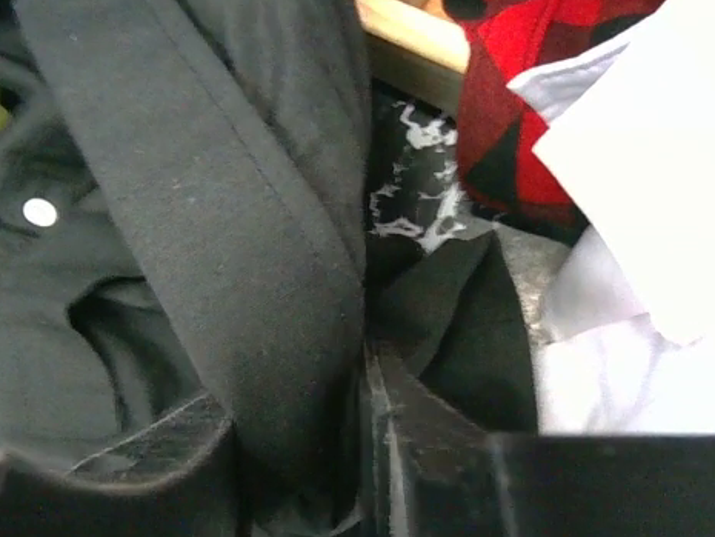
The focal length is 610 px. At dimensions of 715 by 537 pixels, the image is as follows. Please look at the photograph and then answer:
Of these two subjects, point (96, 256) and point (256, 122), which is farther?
point (96, 256)

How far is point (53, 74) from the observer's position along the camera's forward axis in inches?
5.79

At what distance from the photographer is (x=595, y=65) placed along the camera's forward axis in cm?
15.5

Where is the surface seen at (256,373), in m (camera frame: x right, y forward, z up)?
(-0.020, 0.116, -0.020)

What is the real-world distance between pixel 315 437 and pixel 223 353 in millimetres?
25

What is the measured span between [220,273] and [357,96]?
0.06 metres

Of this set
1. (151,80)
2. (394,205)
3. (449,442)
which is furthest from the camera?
(394,205)

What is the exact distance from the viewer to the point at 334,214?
0.13 m

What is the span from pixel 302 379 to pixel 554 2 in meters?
0.18

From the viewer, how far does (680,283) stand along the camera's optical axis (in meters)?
0.14

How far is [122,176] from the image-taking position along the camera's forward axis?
130 mm

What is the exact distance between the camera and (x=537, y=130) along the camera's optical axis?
20.8 centimetres

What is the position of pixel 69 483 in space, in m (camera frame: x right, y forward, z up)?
(-0.020, 0.041, -0.015)

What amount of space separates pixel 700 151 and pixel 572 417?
3.11 inches

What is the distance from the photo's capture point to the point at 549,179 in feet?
0.70

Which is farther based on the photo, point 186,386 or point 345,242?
point 186,386

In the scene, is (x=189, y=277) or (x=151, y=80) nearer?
(x=189, y=277)

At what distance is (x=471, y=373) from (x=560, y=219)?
0.08 metres

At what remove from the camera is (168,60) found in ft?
0.47

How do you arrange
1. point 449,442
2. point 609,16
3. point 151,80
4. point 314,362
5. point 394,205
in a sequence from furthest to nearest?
point 394,205 > point 609,16 > point 151,80 > point 314,362 > point 449,442

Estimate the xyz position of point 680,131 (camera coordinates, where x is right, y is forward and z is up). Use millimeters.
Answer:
(71, 133, 30)

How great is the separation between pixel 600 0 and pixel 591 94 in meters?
0.09

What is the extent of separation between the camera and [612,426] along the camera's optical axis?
0.16 meters
